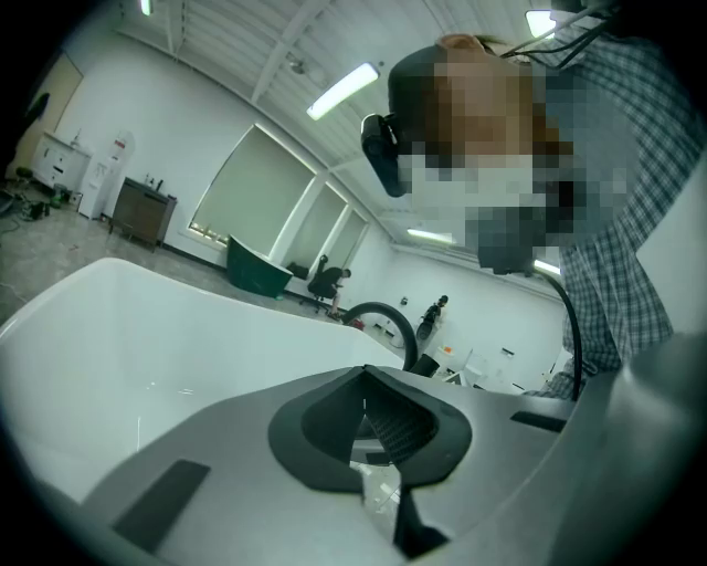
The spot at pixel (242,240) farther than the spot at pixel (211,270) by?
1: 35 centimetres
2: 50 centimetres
2: 50 centimetres
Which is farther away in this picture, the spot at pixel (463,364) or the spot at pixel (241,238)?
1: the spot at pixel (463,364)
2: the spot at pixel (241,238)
1: the spot at pixel (463,364)
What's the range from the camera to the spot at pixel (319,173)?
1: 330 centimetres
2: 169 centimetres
1: 330 centimetres
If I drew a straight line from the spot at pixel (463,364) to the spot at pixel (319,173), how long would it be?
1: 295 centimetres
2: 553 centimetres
2: 553 centimetres
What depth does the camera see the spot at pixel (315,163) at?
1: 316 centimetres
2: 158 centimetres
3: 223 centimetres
1: 316 centimetres
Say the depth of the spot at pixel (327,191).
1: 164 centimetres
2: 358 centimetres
2: 358 centimetres
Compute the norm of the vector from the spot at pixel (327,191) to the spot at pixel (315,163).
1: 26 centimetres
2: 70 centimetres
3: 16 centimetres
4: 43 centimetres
2: 70 centimetres
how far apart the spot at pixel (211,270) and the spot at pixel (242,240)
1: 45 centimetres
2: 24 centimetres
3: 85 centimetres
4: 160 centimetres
3: 85 centimetres
